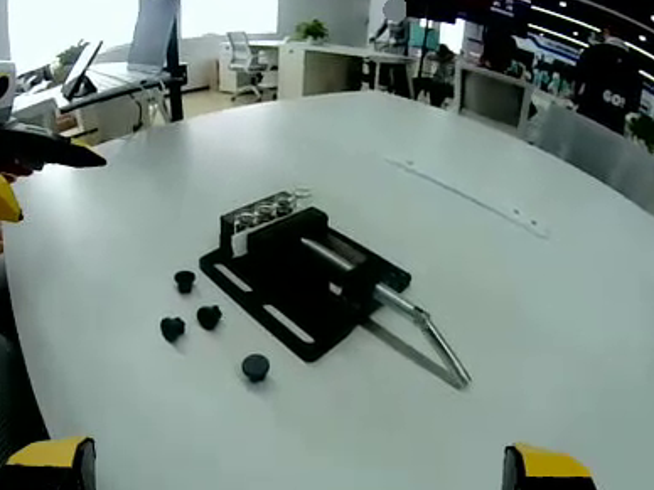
- z offset the spot at <248, 24> from the black vise seen at <299, 273> (centimeters): 401.5
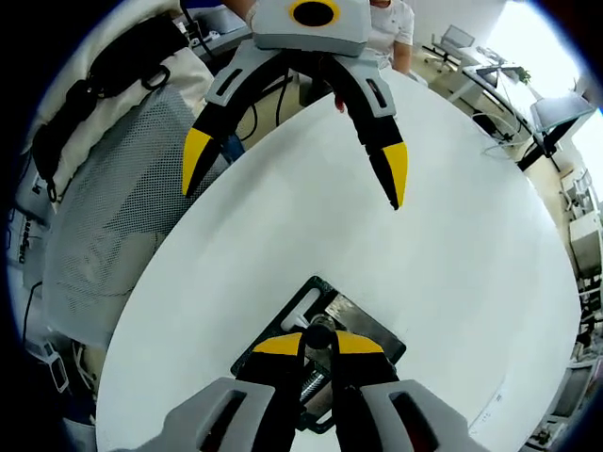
- z offset the spot at <265, 111> from the vise seen at <325, 311> (centimeters): 105.5
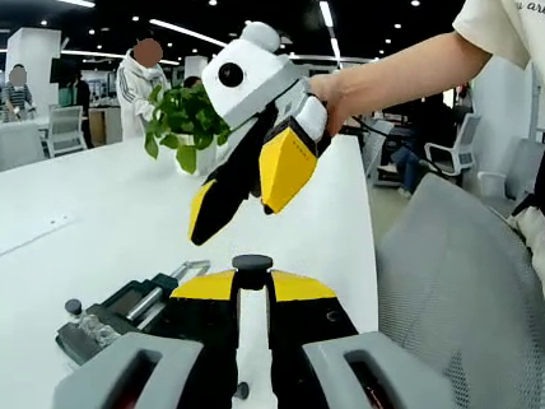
- z offset the spot at <394, 307> from the spot at <433, 311> (centimeters): 6.6
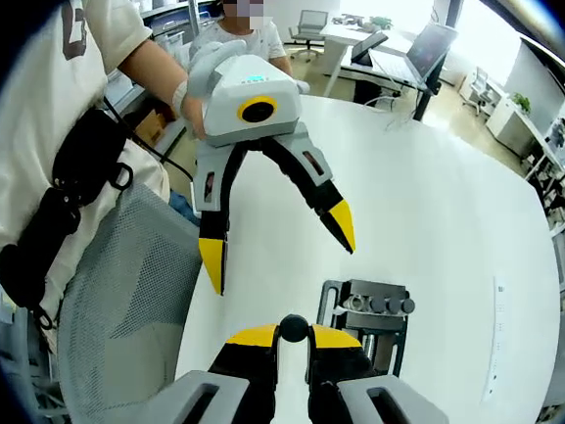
- z offset the small black vise seen at <330, 302> from the dark rubber stopper seen at <295, 325> (centimeters): 14.7
